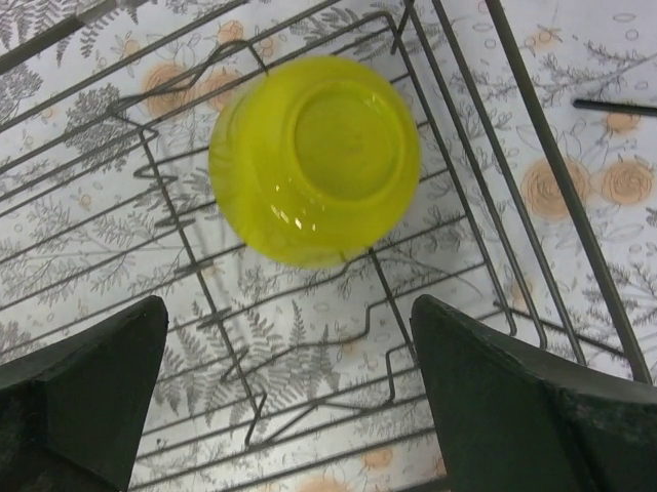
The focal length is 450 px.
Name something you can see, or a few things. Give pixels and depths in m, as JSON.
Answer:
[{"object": "yellow bowl", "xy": [313, 158], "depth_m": 0.195}]

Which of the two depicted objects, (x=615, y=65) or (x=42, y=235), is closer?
(x=615, y=65)

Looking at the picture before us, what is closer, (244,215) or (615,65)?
(244,215)

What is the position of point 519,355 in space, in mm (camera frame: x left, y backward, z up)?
(-39, -94, -23)

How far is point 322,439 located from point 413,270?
0.134 metres

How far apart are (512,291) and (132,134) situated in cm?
27.9

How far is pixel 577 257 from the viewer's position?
28.8 centimetres

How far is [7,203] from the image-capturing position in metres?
0.318

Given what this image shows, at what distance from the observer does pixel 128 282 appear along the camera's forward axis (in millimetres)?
314

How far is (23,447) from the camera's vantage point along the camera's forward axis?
2.62 inches

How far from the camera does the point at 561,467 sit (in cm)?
7.0

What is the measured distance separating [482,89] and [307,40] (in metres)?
0.117

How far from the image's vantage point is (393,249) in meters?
0.297

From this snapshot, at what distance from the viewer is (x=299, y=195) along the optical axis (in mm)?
195

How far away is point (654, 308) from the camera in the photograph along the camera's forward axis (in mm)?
286

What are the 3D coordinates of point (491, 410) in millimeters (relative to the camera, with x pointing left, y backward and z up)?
(-33, -93, -34)

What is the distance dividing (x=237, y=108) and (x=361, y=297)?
0.150 metres

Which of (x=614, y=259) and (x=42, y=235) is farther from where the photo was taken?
(x=42, y=235)
